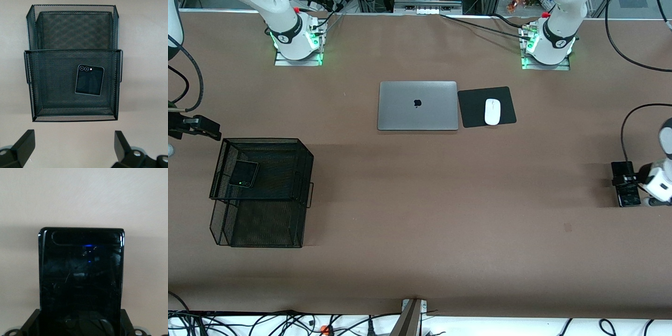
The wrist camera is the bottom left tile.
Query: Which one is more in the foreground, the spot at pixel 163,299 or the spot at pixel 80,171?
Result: The spot at pixel 80,171.
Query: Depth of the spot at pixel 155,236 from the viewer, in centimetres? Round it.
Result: It's 19 cm away.
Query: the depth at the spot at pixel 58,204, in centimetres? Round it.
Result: The spot at pixel 58,204 sits about 19 cm away.
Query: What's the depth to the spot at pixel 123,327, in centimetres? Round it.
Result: 12 cm or so.
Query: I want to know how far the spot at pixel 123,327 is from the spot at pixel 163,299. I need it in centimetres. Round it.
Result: Roughly 12 cm in a straight line.
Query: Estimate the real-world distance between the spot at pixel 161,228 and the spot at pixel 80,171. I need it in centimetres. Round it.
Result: Approximately 12 cm.
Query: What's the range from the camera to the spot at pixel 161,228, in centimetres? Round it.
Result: Roughly 19 cm.
